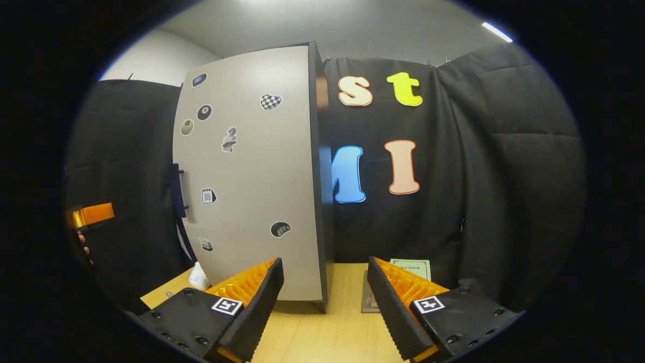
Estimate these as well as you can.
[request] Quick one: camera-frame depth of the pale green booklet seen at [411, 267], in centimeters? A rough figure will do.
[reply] about 52 cm
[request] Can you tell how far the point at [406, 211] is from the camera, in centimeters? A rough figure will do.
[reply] about 81 cm
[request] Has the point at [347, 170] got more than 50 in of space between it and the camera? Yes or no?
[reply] no
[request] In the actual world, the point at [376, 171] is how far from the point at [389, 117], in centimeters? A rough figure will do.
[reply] about 35 cm
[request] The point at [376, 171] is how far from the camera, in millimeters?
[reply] about 831 mm
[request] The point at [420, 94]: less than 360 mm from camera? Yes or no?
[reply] no
